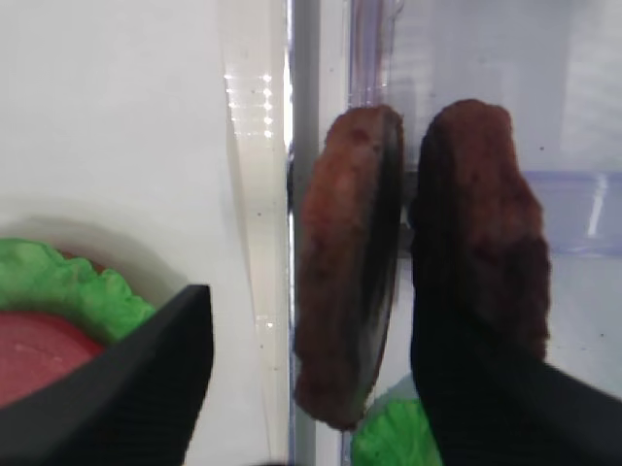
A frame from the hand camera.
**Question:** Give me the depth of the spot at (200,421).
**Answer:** Depth: 225mm.

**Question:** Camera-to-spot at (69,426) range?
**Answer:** Looks like 60mm.

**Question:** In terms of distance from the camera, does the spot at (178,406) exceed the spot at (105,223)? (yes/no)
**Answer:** no

